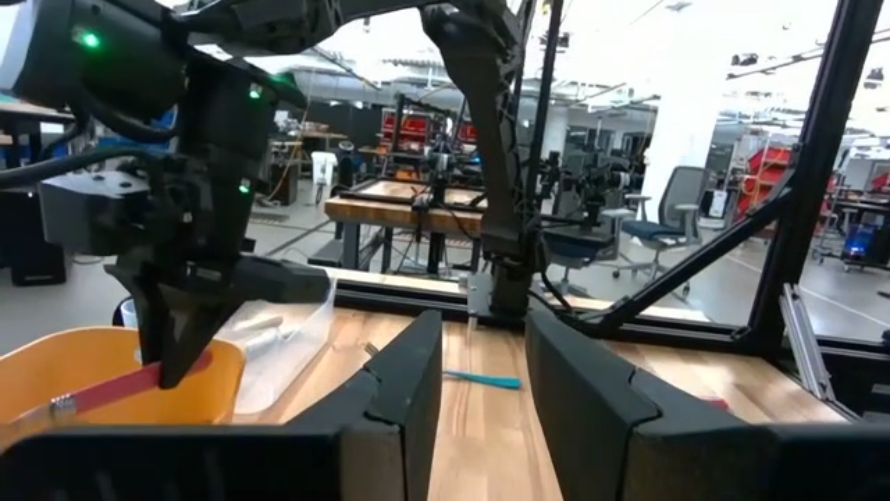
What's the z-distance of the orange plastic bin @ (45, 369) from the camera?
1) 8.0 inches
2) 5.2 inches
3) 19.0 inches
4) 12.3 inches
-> 4
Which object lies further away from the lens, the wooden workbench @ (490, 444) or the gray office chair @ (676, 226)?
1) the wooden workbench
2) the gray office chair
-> 2
